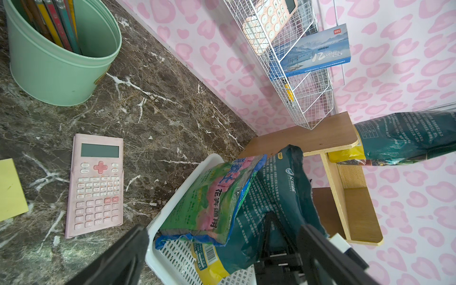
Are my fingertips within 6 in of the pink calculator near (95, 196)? no
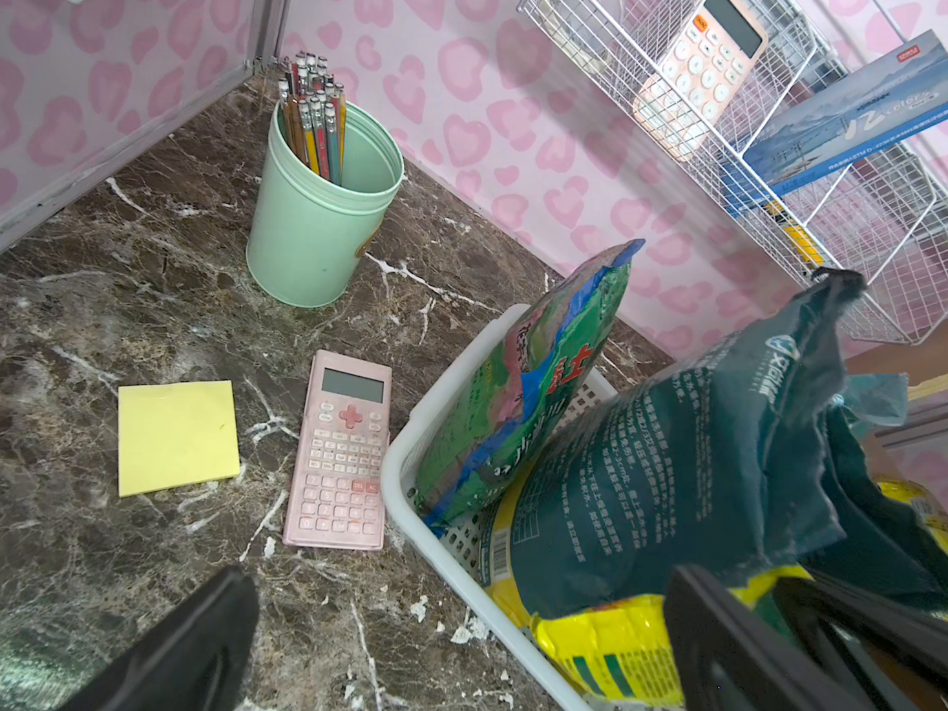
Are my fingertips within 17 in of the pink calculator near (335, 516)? yes
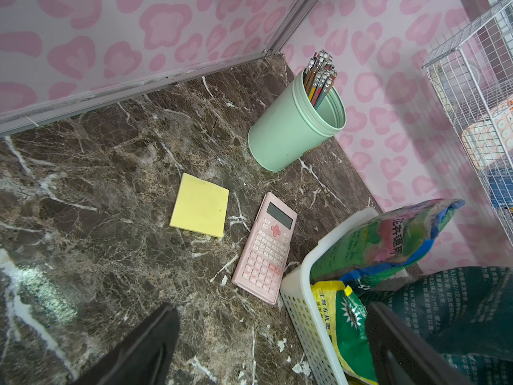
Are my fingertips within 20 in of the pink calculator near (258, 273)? yes
